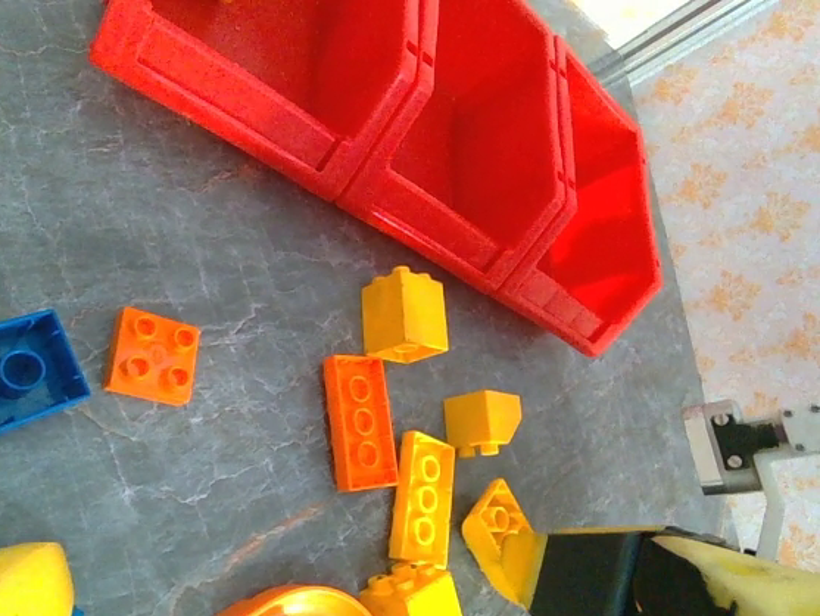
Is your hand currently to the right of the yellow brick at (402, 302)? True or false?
false
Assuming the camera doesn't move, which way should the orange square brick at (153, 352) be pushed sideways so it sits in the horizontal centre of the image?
right
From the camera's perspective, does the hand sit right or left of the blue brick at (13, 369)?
right
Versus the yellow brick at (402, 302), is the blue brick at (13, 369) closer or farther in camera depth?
closer
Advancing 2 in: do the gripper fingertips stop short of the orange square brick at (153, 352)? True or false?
true
